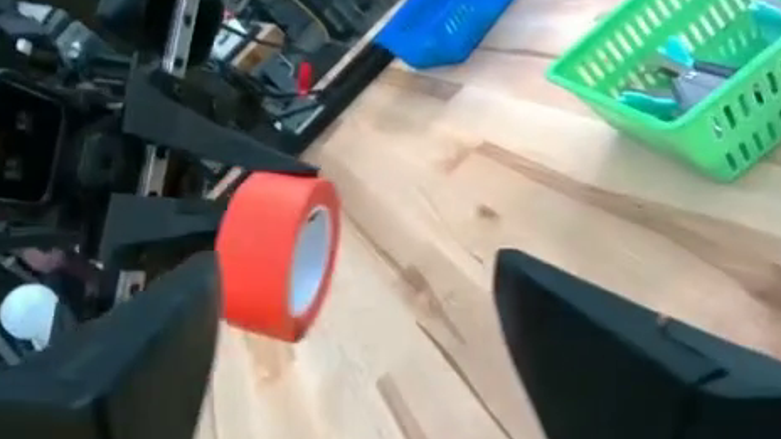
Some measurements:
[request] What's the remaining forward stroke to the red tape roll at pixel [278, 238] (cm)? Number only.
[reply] 3.4
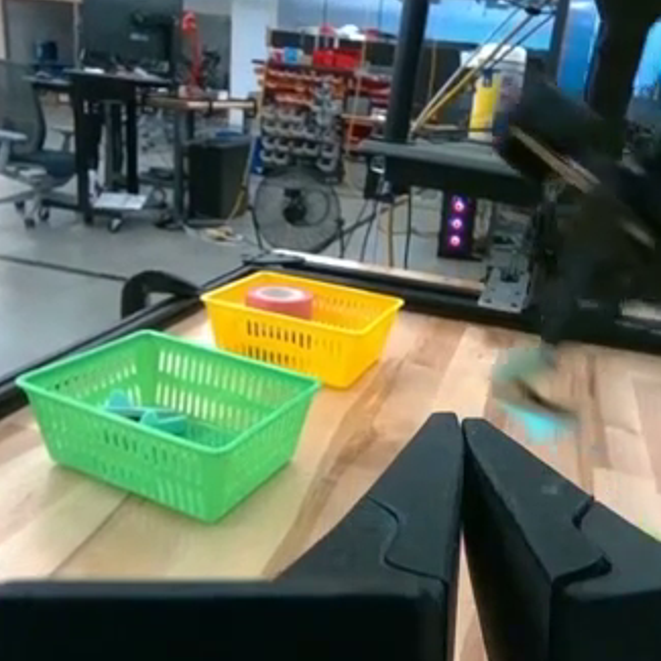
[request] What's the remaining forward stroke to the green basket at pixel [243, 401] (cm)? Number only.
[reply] 37.3
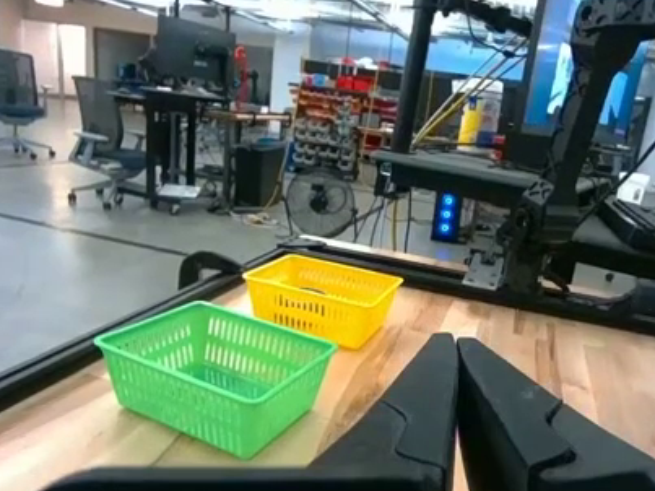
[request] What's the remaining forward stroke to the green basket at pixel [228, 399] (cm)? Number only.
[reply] 23.5
